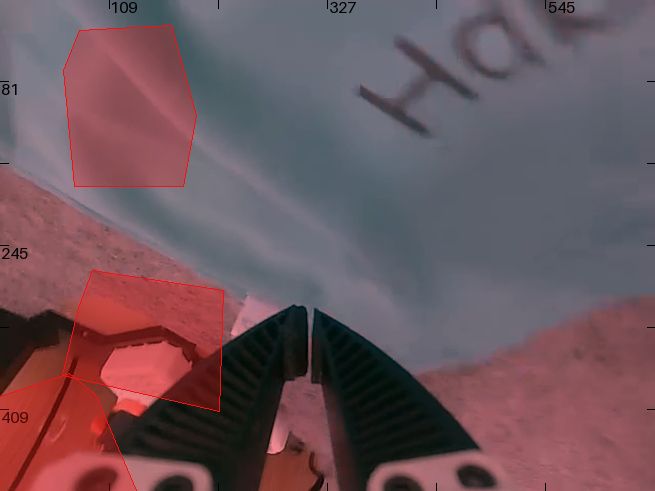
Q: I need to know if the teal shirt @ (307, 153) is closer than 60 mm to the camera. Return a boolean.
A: False
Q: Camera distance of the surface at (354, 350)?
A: The surface at (354, 350) appears at a camera distance of 113 mm.
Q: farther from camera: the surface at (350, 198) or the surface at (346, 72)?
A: Of the surface at (350, 198) and the surface at (346, 72), the one with the larger depth is the surface at (350, 198).
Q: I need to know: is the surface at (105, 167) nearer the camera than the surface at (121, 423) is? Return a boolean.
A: True
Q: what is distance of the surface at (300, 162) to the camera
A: The surface at (300, 162) is at a depth of 119 mm.
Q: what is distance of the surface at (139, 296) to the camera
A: In camera coordinates, the surface at (139, 296) has a depth of 199 mm.
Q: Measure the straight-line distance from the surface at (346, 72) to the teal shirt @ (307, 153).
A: The segment joining the surface at (346, 72) and the teal shirt @ (307, 153) has a length of 25 mm.
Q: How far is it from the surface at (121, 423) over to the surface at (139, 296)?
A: The surface at (121, 423) and the surface at (139, 296) sit about 110 mm from each other.
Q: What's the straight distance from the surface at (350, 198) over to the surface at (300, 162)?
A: The segment joining the surface at (350, 198) and the surface at (300, 162) has a length of 17 mm.
